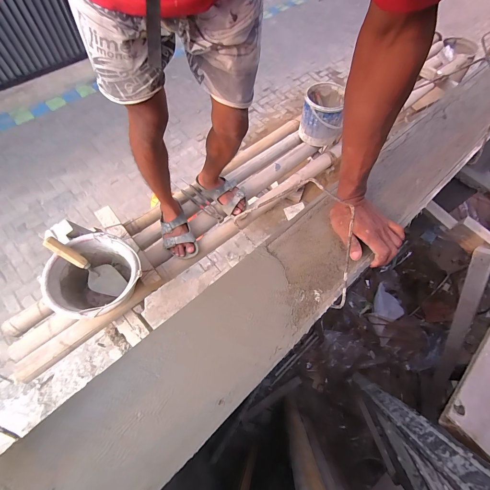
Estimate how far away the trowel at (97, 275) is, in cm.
83.1
